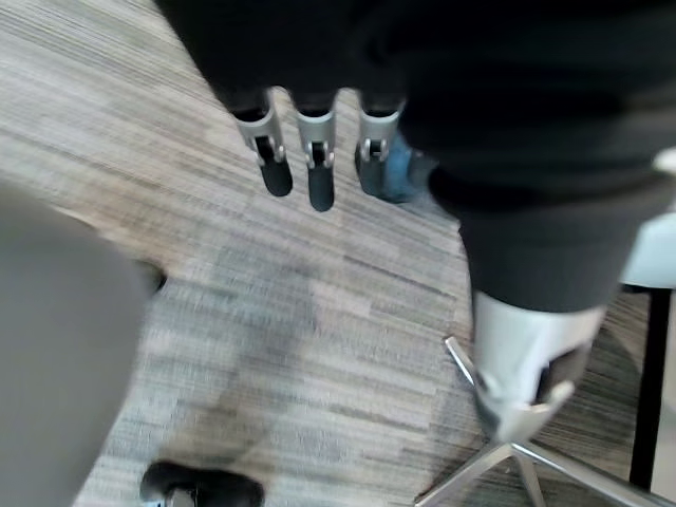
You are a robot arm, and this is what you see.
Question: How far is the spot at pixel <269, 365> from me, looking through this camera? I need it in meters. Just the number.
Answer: 0.539

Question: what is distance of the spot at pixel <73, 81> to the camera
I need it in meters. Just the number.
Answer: 0.487

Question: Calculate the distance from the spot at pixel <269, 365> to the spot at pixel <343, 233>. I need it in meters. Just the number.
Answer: 0.270

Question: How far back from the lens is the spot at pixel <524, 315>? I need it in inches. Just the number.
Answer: 2.7

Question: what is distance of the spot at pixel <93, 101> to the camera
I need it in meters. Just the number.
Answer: 0.494

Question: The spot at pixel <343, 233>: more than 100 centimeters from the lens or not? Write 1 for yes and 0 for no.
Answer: 0

